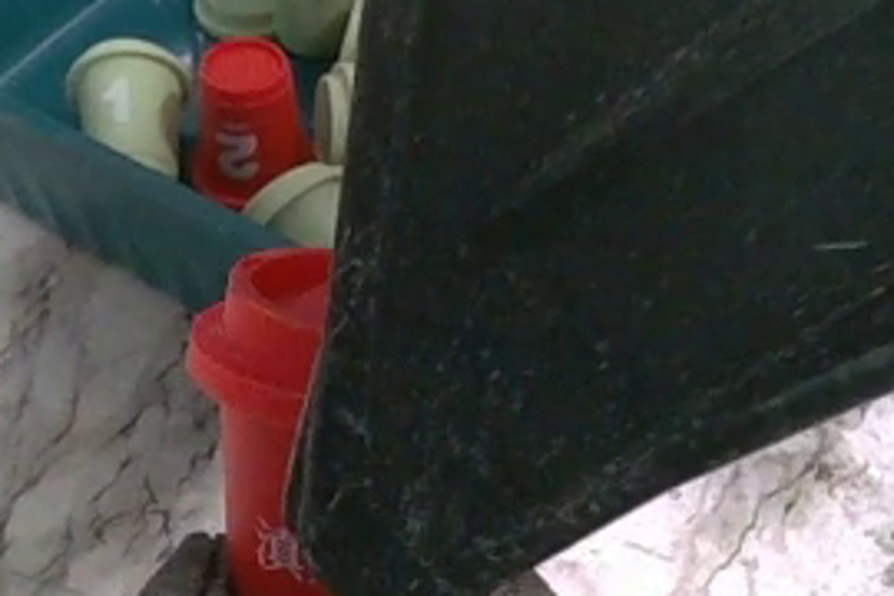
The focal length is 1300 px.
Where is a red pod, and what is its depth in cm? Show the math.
Location: (256, 140)
Edges: (199, 132), (295, 108)
Apparent span = √((295 − 199)² + (132 − 108)²) = 99 px
Physical span ≈ 2.7 cm
Distance = focal length × physical span ÷ apparent span = 1300 × 2.7 ÷ 99 = 35.5 cm
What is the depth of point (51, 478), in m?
0.33
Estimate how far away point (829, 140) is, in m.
0.09
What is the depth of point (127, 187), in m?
0.31
